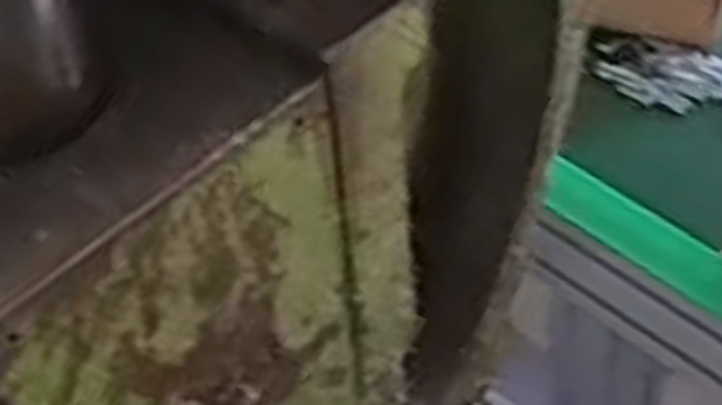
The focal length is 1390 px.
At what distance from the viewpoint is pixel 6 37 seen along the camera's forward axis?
24.1 cm

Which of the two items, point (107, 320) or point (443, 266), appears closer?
point (107, 320)

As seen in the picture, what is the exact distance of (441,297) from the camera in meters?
0.370

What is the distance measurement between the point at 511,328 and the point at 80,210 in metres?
0.910

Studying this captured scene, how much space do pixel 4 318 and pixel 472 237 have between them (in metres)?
0.154

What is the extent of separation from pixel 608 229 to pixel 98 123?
0.686m

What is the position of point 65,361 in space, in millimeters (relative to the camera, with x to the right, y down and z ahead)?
(-50, 27, 245)

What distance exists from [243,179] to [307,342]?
58 millimetres

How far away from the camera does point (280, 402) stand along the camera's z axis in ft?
1.016

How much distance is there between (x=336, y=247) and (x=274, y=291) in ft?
0.056

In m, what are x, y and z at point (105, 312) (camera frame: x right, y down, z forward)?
(-0.044, 0.019, 0.248)

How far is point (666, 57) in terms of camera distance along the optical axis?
1.015 m

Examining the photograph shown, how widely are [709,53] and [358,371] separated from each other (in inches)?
29.40

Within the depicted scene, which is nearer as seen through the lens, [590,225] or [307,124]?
[307,124]

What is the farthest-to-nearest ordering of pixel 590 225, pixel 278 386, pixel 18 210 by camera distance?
pixel 590 225
pixel 278 386
pixel 18 210

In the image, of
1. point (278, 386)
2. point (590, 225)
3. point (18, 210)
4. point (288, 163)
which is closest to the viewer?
point (18, 210)

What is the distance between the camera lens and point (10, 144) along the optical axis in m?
0.252

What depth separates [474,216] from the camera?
35.6 cm

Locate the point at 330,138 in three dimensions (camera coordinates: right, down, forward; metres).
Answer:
(-0.006, -0.012, 0.271)

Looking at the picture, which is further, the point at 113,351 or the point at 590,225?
the point at 590,225

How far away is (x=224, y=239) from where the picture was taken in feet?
0.863

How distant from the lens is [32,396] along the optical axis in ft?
0.800

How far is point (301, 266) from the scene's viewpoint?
28.7 cm
